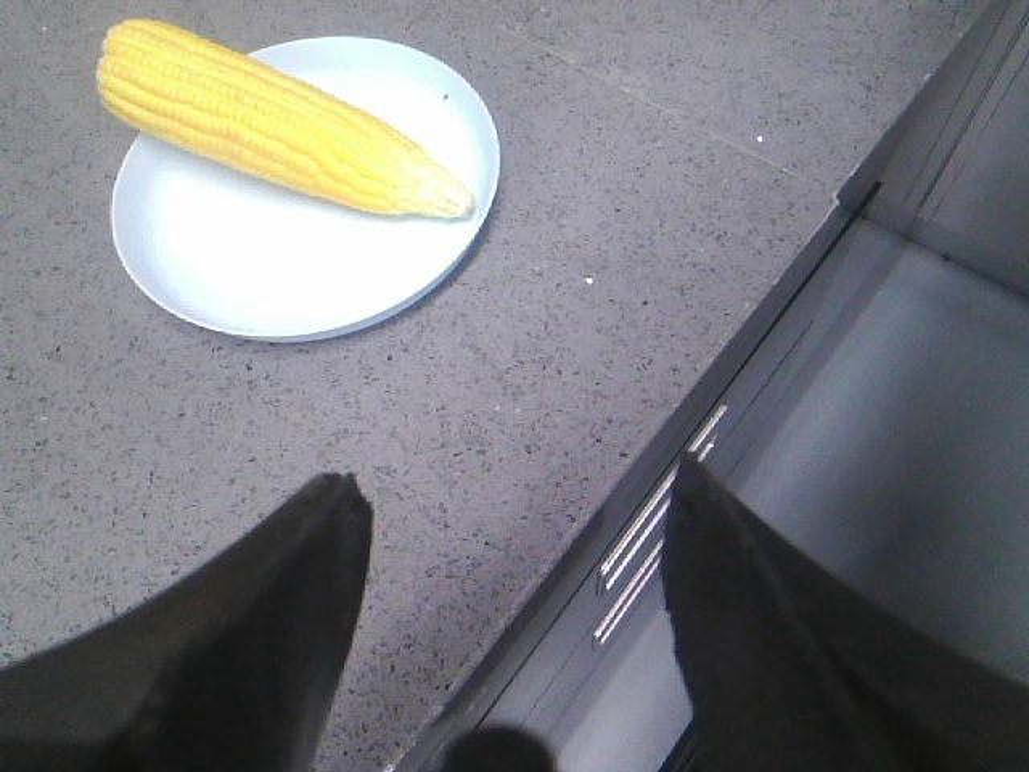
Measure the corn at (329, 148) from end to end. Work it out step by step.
Physical span ≈ 18.2 cm
Edges: (101, 54), (473, 208)
Span in pixels = √((473 - 101)² + (208 - 54)²) = 403 px
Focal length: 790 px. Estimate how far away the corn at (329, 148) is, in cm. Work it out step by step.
Distance from the camera = focal length · physical span / span in pixels = 790 · 18.2 / 403 = 35.7 cm
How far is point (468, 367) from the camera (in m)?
0.34
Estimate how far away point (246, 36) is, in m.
0.46
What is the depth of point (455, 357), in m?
0.34
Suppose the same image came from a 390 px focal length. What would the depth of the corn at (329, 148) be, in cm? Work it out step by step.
Distance from the camera = focal length · physical span / span in pixels = 390 · 18.2 / 403 = 17.6 cm
